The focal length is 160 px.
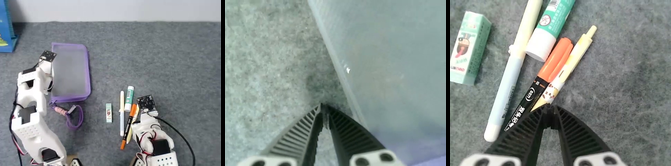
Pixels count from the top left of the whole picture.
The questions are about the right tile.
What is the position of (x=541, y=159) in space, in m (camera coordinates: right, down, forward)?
(-0.019, 0.064, 0.130)

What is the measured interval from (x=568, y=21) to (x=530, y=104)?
8.2 cm

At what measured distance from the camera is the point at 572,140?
88 millimetres

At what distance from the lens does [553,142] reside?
132 millimetres

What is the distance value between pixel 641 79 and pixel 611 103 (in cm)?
3.5

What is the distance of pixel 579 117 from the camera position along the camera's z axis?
0.441ft

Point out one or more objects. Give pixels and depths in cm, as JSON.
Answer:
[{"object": "orange marker", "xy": [550, 67], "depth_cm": 12.8}]

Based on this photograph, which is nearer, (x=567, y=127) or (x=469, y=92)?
(x=567, y=127)

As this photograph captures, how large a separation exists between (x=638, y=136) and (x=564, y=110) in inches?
2.76

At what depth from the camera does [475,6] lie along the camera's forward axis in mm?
144

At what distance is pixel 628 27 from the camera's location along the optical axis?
14.5cm

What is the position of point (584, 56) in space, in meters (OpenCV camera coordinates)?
(0.018, -0.024, 0.141)

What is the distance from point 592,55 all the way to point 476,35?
0.098 m

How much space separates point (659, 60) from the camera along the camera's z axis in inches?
5.57

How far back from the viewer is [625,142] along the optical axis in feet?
0.433

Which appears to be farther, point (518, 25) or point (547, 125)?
point (518, 25)

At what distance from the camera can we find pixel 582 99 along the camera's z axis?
0.136 metres
